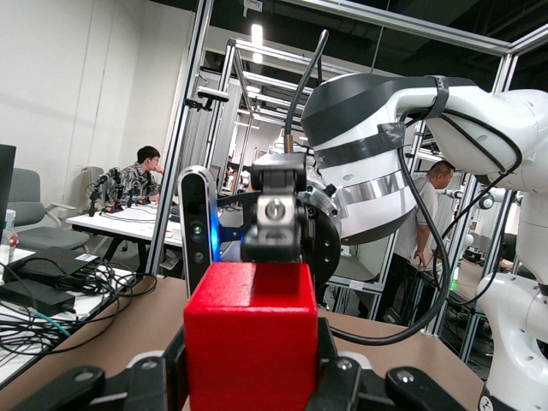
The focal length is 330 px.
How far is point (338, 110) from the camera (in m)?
0.359
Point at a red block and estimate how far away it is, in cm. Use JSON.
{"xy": [250, 312], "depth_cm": 11.9}
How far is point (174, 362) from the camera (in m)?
0.121
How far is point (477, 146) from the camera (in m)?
0.446
